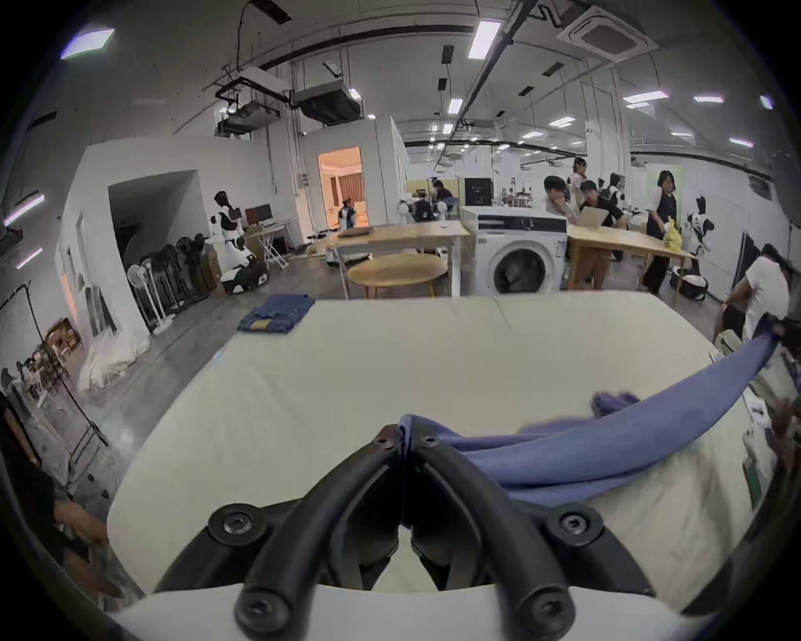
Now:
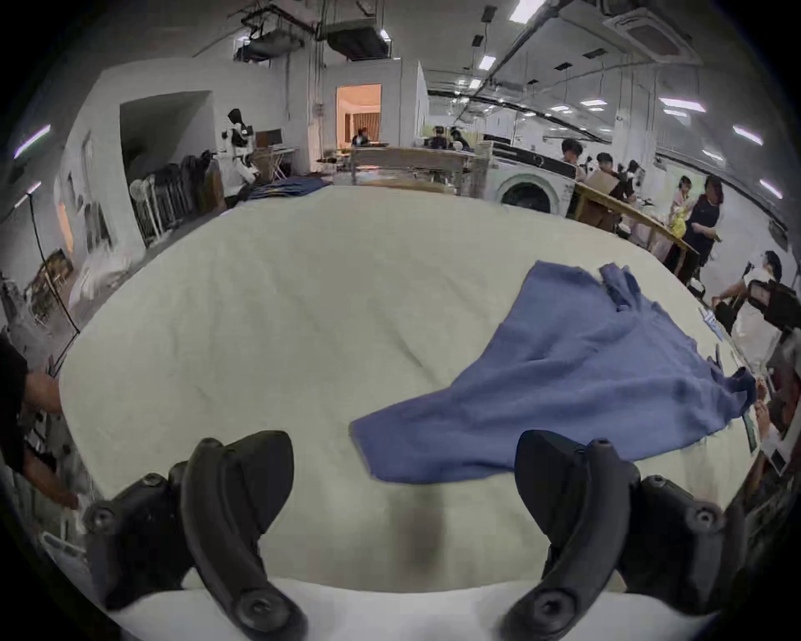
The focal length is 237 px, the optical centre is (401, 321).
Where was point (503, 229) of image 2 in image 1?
[499, 363]
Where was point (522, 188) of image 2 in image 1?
[513, 253]
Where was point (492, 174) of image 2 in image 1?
[481, 250]
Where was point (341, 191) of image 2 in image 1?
[329, 319]
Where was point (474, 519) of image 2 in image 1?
out of view
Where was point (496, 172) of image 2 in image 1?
[484, 246]
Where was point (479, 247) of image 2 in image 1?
[472, 419]
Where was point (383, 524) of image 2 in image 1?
out of view
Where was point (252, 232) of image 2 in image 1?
[248, 412]
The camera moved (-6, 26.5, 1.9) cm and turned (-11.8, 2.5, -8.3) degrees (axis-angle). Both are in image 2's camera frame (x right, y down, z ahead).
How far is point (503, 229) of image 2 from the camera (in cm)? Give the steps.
In image 1: (499, 363)
Lens distortion: too large to triangulate
Depth: about 56.3 cm
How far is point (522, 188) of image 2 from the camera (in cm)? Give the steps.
In image 1: (513, 253)
Lens distortion: too large to triangulate
Depth: about 118.0 cm
